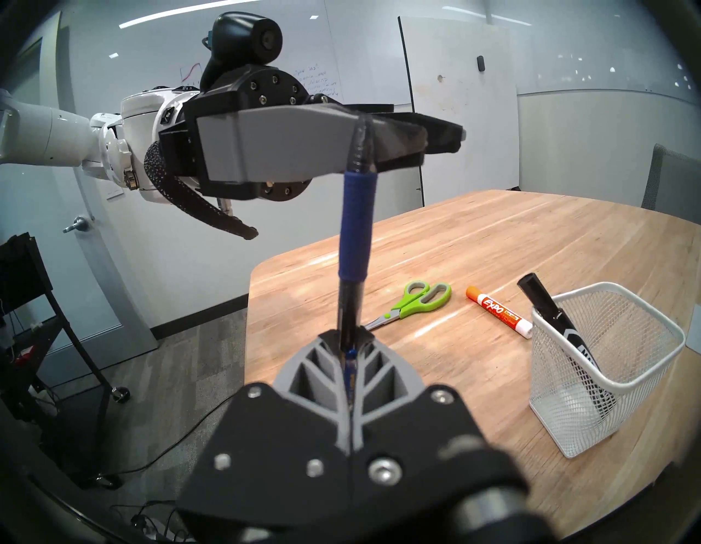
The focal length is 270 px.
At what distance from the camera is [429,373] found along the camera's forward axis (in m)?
0.288

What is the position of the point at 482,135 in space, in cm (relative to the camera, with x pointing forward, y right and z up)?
(214.3, 116.6, 110.8)

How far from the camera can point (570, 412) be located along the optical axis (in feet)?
0.597

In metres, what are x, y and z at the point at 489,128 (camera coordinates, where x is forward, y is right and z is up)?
(2.153, 1.251, 1.184)

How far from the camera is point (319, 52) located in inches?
65.51

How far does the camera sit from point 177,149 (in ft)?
0.343

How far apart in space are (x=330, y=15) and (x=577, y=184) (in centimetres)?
240.1

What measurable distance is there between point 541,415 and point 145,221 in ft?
6.802

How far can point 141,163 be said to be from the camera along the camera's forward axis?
0.213 meters

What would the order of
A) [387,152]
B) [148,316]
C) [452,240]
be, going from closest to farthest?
[387,152] → [452,240] → [148,316]

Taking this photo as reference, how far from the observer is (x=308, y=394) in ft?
0.288

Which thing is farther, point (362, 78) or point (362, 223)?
point (362, 78)

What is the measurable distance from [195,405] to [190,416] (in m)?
0.063

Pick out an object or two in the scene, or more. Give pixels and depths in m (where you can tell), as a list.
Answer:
- pen holder [607, 380]
- orange-capped white marker [499, 312]: 0.334 m
- green-handled scissors [420, 300]: 0.398 m
- black marker [549, 311]: 0.177 m
- slim blue pen [355, 228]: 0.089 m

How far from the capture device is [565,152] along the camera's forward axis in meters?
2.025

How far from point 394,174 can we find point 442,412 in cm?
230.7

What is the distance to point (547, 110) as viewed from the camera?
79.79 inches

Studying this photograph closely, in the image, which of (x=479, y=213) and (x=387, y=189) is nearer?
(x=479, y=213)
